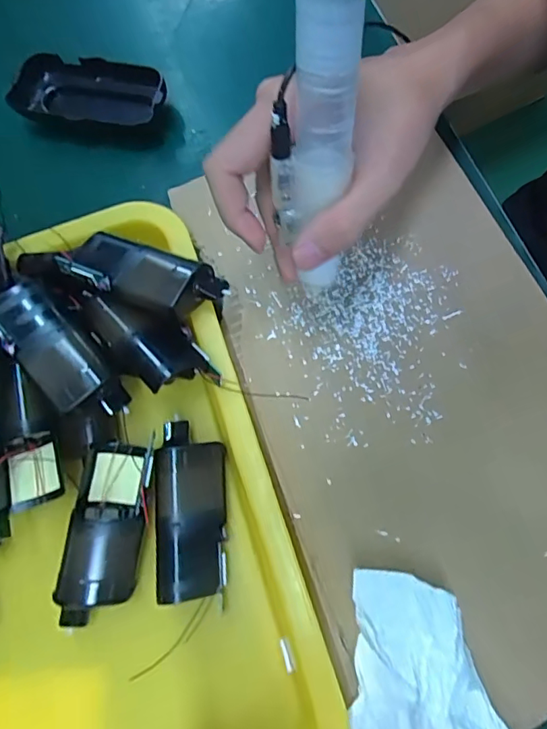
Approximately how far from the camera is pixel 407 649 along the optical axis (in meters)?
0.259

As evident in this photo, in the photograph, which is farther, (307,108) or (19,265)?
(19,265)

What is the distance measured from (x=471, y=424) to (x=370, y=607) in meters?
0.111

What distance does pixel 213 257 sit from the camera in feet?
1.104

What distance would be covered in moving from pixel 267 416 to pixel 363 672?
13.7 cm

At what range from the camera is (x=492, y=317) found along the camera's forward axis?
11.60 inches

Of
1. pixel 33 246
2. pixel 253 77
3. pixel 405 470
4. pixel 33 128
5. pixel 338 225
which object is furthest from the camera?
pixel 253 77

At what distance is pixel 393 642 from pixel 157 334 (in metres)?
0.197

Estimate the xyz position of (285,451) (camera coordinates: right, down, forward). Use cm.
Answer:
(0.9, 4.8, 30.2)

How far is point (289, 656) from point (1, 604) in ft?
0.519

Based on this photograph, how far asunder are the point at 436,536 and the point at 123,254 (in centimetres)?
23.8

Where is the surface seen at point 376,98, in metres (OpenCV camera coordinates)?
(0.047, -0.122, 0.204)

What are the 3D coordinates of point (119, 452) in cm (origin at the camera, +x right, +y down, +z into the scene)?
(-8.4, 4.6, 30.4)

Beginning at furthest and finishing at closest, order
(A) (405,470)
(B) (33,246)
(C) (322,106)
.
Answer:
(B) (33,246) → (A) (405,470) → (C) (322,106)

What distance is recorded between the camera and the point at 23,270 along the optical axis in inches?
12.86

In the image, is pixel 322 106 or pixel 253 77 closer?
pixel 322 106

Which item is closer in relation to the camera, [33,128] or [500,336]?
[500,336]

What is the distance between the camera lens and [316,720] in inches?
10.79

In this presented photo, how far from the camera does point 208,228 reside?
34.3 centimetres

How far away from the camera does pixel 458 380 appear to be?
0.294 m

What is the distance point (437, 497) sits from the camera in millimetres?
288

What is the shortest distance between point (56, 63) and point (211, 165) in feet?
0.811

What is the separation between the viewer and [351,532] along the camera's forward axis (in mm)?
292
